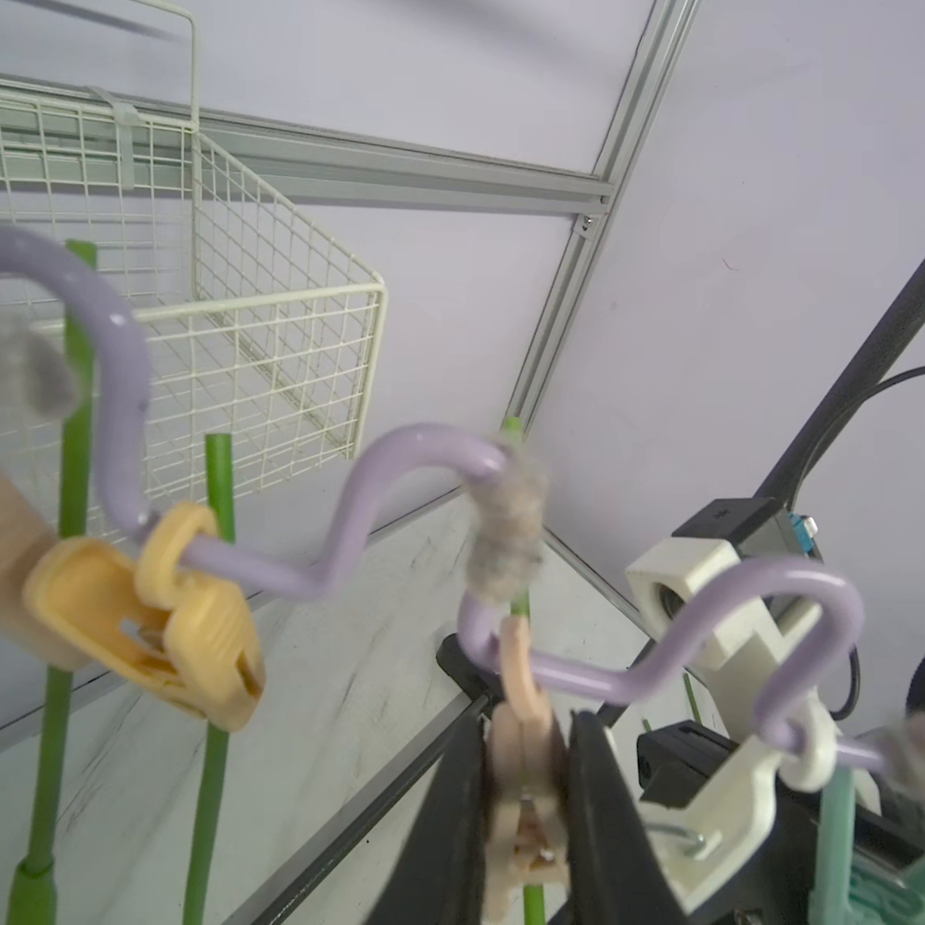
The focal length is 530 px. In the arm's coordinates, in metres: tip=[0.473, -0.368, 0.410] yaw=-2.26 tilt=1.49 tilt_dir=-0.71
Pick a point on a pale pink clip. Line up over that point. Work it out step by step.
Pale pink clip: pixel (521, 831)
Where the gripper would land: (532, 744)
Offset right in the image ≈ -0.002 m
Offset up in the image ≈ -0.013 m
Image right, in the arm's axes = (cos(yaw), sin(yaw)) = (cos(-2.26), sin(-2.26)) = (-0.636, -0.772)
Image up, in the arm's axes = (-sin(yaw), cos(yaw)) = (0.772, -0.636)
Move = offset right × image right + offset up × image up = -0.002 × (-0.636, -0.772) + (-0.013) × (0.772, -0.636) = (-0.009, 0.010) m
Target = tip + move = (0.473, -0.368) + (-0.009, 0.010) = (0.464, -0.358) m
Distance to move = √((-0.009)² + 0.010²) = 0.013 m
Lined up before the move (within 0.02 m)? 0.013 < 0.02, so yes
